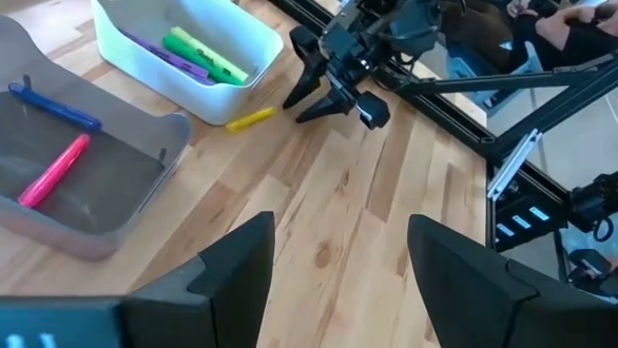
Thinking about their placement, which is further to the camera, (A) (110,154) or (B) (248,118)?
(B) (248,118)

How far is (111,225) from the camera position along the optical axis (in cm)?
32.1

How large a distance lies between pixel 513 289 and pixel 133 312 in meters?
0.06

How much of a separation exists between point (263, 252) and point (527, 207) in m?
0.81

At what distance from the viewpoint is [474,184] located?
0.63 m

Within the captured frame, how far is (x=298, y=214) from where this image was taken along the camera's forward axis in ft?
1.39

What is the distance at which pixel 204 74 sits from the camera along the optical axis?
1.465 ft

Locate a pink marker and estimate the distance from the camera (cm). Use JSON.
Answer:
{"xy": [51, 171], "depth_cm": 30.9}

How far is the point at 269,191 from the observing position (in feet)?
1.38

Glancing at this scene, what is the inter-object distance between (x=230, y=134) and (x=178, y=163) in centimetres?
8.0

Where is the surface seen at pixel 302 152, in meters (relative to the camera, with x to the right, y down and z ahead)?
(-0.009, -0.030, 0.479)

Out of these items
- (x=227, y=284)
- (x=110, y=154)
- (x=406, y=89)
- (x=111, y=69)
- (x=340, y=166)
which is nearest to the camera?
(x=227, y=284)

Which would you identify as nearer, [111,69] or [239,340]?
[239,340]

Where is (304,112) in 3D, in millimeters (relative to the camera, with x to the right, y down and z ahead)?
(-6, -89, 491)

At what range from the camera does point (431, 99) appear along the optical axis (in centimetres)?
69.0

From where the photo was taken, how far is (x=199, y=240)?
0.35 metres

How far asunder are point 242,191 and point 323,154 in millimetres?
144

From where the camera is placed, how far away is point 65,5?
1.401 feet
